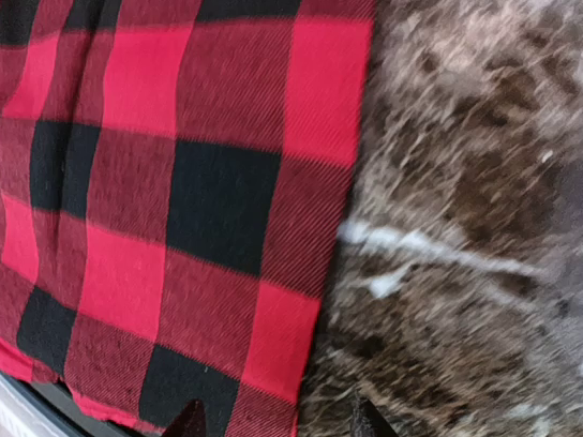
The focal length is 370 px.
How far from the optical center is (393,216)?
3.98 inches

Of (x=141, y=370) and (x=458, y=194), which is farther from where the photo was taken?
(x=141, y=370)

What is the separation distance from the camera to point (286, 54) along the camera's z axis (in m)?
0.098

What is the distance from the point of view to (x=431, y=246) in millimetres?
98

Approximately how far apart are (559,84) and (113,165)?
15.0 cm

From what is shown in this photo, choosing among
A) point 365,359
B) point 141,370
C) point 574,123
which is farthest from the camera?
point 141,370

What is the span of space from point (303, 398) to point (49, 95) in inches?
6.34

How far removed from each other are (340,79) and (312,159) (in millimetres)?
24

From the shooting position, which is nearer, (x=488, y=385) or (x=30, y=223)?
(x=488, y=385)

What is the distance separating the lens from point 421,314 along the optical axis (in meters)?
0.101

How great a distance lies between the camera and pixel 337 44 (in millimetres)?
94

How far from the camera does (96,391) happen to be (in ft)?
0.423

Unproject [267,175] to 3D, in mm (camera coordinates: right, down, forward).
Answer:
(-7, -13, 107)

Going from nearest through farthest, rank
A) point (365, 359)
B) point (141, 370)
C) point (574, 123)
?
point (574, 123), point (365, 359), point (141, 370)

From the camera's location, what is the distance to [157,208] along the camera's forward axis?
0.396 feet

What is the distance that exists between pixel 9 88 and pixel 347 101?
17.3cm

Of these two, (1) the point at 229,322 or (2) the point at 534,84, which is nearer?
(2) the point at 534,84

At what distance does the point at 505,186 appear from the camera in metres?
0.090

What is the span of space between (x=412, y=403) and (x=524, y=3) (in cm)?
12.9

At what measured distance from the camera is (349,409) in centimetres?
11.1

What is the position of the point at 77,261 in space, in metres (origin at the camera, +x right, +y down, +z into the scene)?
(-0.088, 0.018, 0.133)

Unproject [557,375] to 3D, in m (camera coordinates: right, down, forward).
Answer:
(0.085, 0.049, 0.088)

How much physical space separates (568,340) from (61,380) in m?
0.234
